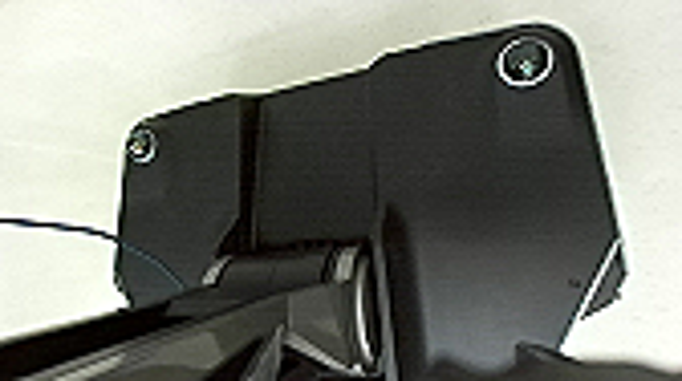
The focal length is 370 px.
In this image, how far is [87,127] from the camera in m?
1.013

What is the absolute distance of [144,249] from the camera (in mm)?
548

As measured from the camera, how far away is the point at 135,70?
3.170 feet

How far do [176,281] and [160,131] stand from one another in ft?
0.758

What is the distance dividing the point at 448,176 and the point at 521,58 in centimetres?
14.7

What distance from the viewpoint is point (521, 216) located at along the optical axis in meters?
0.381

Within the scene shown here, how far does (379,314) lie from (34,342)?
265 mm

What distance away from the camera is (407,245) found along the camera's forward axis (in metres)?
0.399

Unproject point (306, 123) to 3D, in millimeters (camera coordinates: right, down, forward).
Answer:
(-49, -97, 531)

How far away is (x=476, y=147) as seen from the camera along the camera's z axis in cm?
40.1

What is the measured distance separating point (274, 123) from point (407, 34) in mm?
371

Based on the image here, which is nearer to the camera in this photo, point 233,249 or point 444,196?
point 444,196

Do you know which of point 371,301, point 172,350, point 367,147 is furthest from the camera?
point 367,147

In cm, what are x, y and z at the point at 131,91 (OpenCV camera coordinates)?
(-55.0, -26.2, 96.7)

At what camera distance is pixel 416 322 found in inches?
15.07

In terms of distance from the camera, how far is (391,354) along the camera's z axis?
1.194ft

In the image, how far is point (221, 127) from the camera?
533 millimetres

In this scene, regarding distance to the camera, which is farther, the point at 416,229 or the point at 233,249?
the point at 233,249

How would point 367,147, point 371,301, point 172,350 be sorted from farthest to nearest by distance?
point 367,147 > point 371,301 > point 172,350

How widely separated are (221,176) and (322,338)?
0.301 meters

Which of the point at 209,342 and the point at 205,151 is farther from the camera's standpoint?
the point at 205,151

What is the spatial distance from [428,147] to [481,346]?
0.215m

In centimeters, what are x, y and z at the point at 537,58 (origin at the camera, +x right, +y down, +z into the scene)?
(20.8, -13.9, 38.7)
